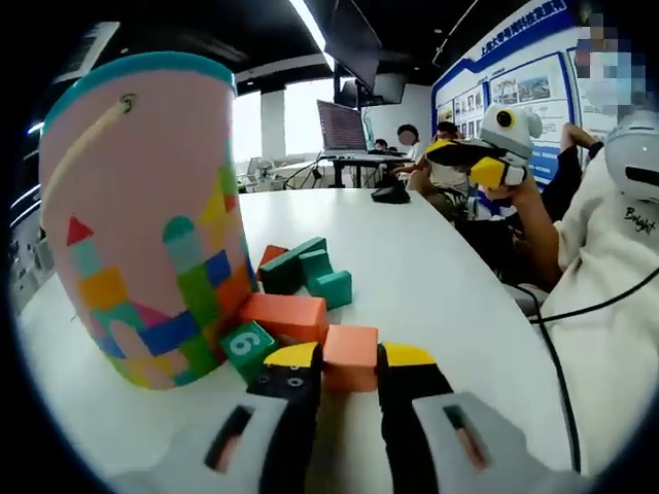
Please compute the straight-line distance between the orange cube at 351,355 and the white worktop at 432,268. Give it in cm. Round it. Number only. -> 17
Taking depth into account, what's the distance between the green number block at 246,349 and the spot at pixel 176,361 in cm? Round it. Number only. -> 5
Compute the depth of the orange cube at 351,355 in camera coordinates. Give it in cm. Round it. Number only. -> 11
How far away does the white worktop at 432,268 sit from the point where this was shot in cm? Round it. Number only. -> 24
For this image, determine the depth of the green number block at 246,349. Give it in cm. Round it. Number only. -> 11
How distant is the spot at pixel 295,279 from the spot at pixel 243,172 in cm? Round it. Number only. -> 524
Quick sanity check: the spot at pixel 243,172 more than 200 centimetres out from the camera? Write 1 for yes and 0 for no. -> 1
